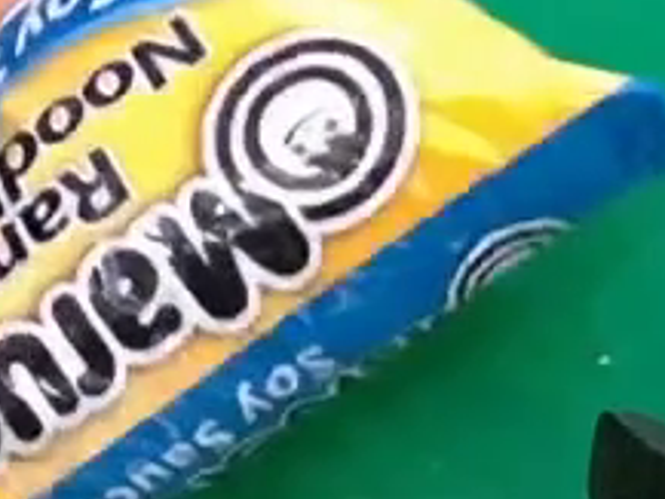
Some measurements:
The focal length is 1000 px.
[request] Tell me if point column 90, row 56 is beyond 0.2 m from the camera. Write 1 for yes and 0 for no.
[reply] 0
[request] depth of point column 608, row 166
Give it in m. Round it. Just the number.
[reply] 0.11
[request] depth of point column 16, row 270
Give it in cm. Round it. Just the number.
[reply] 12
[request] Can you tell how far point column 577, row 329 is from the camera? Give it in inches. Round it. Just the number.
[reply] 5
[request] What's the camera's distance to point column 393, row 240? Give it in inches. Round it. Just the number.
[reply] 4
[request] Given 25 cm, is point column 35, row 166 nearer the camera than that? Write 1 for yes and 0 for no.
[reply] 1
